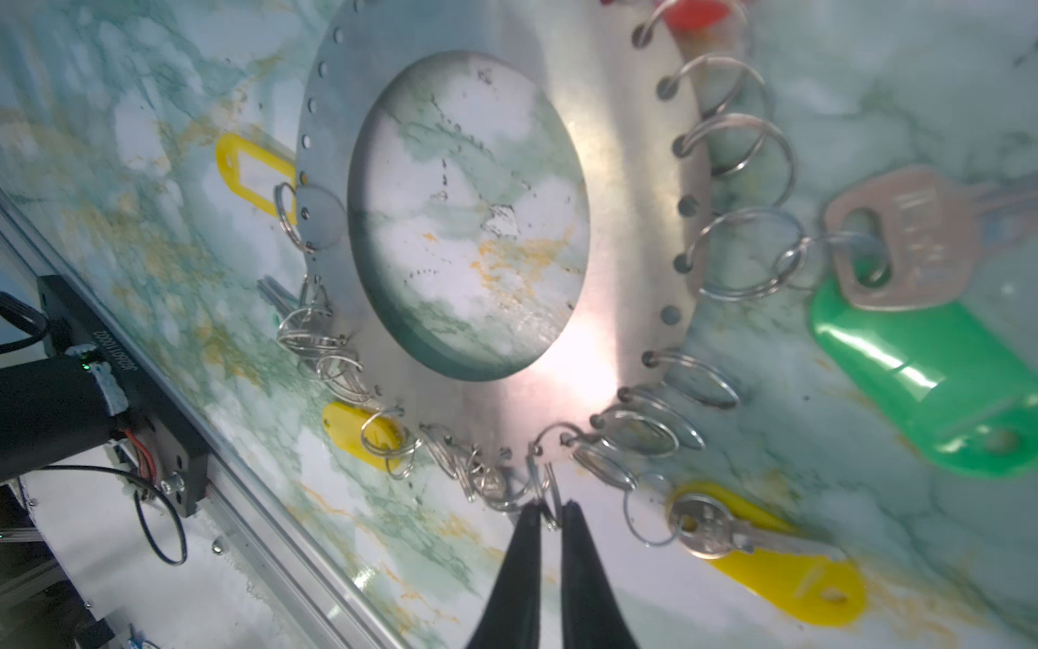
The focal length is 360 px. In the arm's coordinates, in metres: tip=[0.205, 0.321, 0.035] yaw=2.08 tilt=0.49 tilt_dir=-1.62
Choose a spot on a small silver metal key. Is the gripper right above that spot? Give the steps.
Small silver metal key: at (711, 532)
Where the gripper would land: (573, 471)
Gap right in the picture ≈ 0.040 m
Gap up in the picture ≈ -0.006 m
Picture right, in the arm's axes = (cos(yaw), sin(yaw)) = (cos(2.08), sin(2.08)) = (-0.487, 0.873)
Picture up, in the arm's axes = (-sin(yaw), cos(yaw)) = (-0.873, -0.487)
Move = gap right × picture right + gap up × picture up = 0.040 × (-0.487, 0.873) + (-0.006) × (-0.873, -0.487) = (-0.014, 0.038) m
Target = tip + move = (0.205, 0.321) + (-0.014, 0.038) = (0.191, 0.359) m
Length of the move = √((-0.014)² + 0.038²) = 0.040 m
Lined up (within 0.02 m)? 0.040 ≥ 0.02, so no
